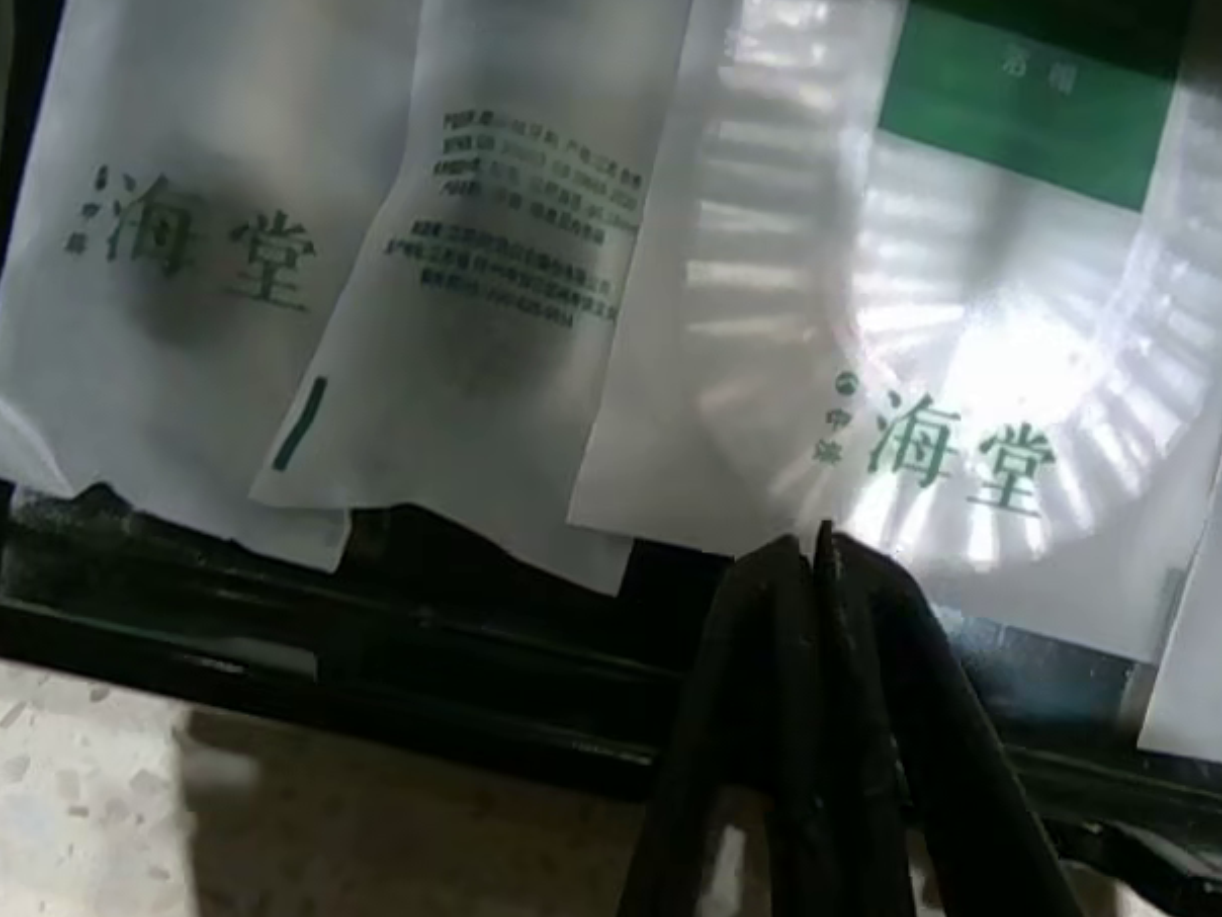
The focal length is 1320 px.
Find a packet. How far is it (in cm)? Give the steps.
Position in the image: (221, 120)
Endpoints: (23, 188), (360, 236)
Size in pixels = √((360 − 23)² + (236 − 188)²) = 340 px
True size ≈ 3.4 cm
Distance from the camera = focal length × true size ÷ size in pixels = 1320 × 3.4 ÷ 340 = 13.2 cm
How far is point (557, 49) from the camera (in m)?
0.127
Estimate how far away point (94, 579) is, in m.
0.132
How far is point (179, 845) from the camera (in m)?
0.162
